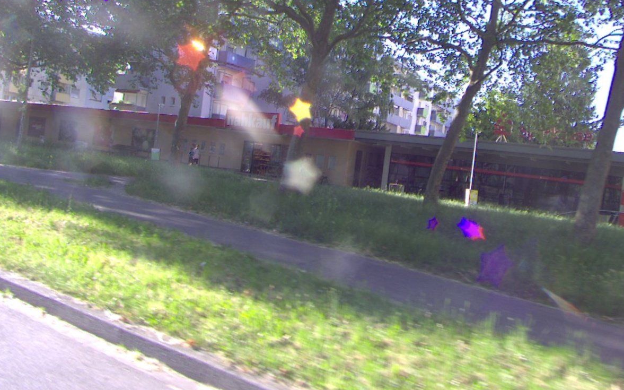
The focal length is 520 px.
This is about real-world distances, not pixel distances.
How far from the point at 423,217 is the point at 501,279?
4872 mm

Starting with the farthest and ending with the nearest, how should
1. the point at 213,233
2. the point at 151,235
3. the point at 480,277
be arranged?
the point at 213,233, the point at 151,235, the point at 480,277

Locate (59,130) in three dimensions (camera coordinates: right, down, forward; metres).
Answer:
(-25.21, -6.30, 55.14)

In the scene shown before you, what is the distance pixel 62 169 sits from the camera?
801 inches

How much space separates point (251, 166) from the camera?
135 feet

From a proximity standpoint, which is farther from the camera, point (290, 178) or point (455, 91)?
point (455, 91)

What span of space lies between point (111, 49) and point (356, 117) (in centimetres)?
2503

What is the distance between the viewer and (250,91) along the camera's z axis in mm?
52473

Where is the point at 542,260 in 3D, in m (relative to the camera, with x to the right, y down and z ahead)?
(3.87, 1.06, 8.48)

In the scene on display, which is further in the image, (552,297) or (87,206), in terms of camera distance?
(87,206)

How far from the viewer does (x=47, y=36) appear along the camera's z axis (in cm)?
3172

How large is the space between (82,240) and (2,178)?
28.5ft

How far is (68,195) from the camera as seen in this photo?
41.9 feet

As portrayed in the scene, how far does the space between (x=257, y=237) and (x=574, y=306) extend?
5.28 metres

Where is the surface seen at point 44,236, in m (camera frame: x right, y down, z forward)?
(-3.31, 0.49, 6.91)

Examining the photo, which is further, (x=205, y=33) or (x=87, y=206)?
(x=205, y=33)

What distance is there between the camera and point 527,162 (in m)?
29.3

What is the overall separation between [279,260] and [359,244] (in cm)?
224

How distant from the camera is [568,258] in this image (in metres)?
8.61

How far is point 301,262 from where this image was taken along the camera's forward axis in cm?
746

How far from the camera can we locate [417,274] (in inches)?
300

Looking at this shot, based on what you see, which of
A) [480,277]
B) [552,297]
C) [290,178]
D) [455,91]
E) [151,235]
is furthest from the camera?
[455,91]

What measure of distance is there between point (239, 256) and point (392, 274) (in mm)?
2135
